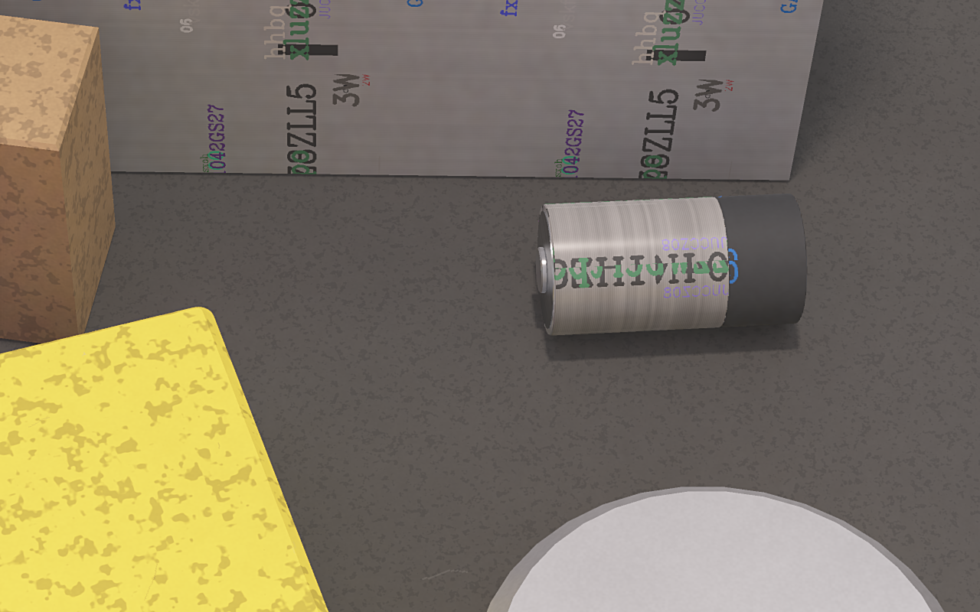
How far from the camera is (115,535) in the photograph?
0.47 metres

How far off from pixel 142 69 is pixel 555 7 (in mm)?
83

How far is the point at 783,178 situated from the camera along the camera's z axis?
0.58m

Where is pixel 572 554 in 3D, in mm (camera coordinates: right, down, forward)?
(14, 43, 470)

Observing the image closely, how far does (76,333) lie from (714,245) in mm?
125

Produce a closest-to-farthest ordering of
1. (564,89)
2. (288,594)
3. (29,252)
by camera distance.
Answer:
1. (288,594)
2. (29,252)
3. (564,89)

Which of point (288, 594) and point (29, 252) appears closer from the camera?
point (288, 594)

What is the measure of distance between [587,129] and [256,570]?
14.3cm

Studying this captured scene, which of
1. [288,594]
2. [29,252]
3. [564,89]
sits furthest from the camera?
[564,89]

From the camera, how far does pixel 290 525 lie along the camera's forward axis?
469mm

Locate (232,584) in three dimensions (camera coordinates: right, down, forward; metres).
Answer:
(-0.043, 0.047, 0.460)

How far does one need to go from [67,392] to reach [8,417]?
0.45 inches

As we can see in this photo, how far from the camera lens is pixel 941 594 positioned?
510 mm

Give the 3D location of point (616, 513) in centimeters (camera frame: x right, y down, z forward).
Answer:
(2.2, 3.6, 47.6)

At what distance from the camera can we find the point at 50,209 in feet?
1.67

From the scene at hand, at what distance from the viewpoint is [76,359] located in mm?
489

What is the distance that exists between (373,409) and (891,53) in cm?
15.3

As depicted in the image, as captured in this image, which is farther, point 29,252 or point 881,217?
point 881,217

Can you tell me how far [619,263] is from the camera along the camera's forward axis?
1.736 ft

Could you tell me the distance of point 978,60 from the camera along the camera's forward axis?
604 mm

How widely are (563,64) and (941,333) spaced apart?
0.09m

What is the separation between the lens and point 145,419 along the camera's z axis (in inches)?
18.95
